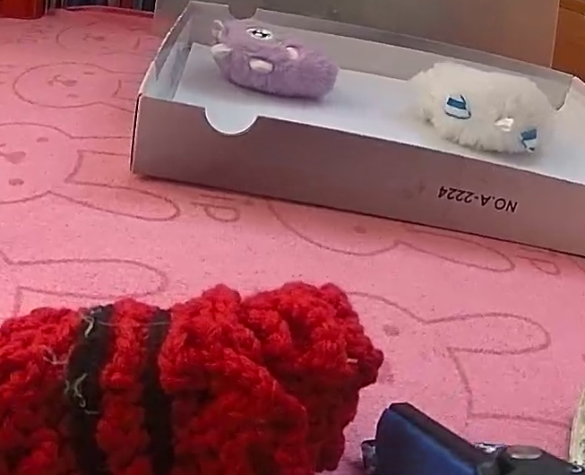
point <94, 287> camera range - 20 centimeters
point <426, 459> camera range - 12 centimeters
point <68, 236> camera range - 22 centimeters
